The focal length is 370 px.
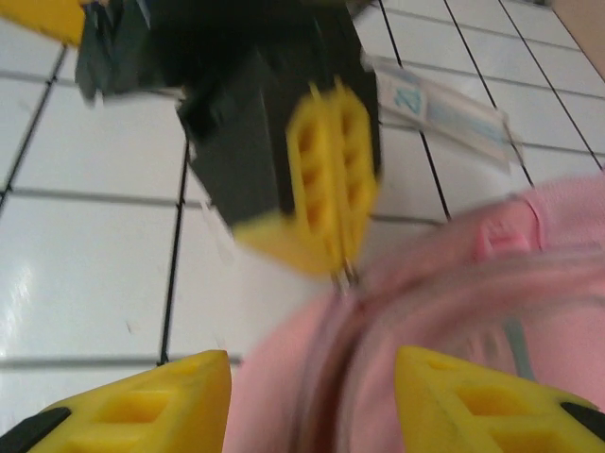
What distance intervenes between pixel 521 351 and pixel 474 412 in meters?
0.139

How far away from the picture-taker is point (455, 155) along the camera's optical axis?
0.329 meters

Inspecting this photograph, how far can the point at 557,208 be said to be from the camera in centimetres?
23.2

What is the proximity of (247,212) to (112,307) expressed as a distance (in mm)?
125

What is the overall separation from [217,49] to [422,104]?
0.294 metres

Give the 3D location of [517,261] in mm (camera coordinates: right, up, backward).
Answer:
(115, -17, -198)

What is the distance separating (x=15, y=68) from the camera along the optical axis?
26.9cm

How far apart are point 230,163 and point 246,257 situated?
0.121 metres

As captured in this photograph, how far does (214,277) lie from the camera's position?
223 mm

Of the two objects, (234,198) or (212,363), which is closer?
(212,363)

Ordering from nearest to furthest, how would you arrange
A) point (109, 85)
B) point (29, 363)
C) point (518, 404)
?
point (518, 404) → point (109, 85) → point (29, 363)

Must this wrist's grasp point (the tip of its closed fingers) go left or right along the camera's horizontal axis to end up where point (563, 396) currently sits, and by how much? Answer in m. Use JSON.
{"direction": "right", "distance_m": 0.043}

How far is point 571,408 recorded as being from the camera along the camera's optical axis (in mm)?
61

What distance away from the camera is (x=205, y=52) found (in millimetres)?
103

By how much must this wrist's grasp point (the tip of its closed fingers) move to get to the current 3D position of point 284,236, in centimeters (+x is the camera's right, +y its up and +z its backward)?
(-0.8, 3.3, -2.3)

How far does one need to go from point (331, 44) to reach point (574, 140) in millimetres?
391

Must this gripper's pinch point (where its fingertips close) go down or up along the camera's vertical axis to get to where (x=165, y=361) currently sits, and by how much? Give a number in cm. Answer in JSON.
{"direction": "down", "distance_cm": 3.4}

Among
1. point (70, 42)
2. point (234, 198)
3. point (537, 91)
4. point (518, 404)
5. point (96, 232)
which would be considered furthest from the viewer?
point (537, 91)

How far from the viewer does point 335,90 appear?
4.68 inches

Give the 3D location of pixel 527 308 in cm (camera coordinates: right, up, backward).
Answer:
(11.7, -4.0, -19.3)

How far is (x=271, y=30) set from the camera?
0.348 ft

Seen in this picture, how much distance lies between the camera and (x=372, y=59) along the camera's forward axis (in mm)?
378

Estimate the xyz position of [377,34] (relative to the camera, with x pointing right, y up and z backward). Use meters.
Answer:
(0.083, 0.216, -0.407)

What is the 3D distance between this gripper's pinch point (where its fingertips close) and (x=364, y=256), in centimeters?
16.8

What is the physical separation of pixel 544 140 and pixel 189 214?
356 millimetres

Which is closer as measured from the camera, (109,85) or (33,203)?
(109,85)

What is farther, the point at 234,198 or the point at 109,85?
the point at 234,198
